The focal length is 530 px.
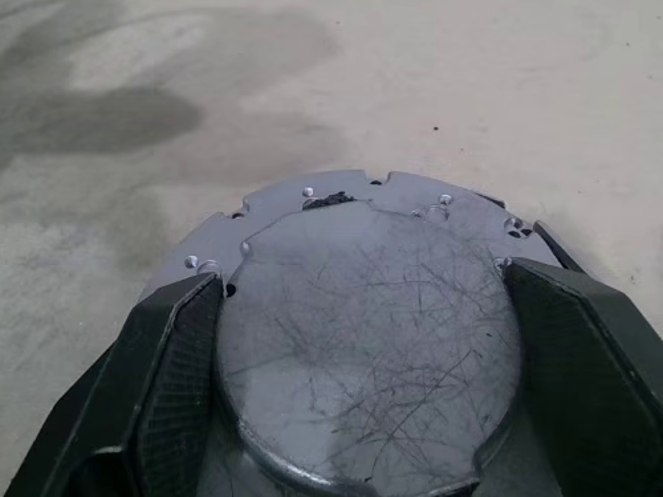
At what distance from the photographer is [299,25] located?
9.08 inches

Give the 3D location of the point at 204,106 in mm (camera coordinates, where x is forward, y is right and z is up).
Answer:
(198, -48, 54)

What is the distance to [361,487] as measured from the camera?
0.252 ft

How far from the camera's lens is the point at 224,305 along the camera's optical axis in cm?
10.0

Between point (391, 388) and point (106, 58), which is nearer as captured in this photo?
point (391, 388)

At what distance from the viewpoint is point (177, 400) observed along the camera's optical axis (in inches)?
2.91

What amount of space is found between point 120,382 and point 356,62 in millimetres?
178

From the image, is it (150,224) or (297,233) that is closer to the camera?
(297,233)

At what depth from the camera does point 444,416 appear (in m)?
0.084

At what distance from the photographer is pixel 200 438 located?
0.275ft

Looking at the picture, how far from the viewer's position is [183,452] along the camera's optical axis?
0.075 metres

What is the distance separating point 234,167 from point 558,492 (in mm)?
134

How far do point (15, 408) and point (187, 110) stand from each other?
4.76 inches

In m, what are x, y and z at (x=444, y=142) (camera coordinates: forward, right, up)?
(0.179, 0.039, 0.036)

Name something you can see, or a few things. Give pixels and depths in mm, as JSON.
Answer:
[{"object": "lid", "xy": [371, 350], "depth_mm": 92}, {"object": "wider grey notched disc", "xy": [350, 198], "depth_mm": 120}]

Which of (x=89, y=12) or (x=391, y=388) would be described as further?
(x=89, y=12)

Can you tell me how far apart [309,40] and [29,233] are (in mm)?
137

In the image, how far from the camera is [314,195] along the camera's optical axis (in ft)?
0.399
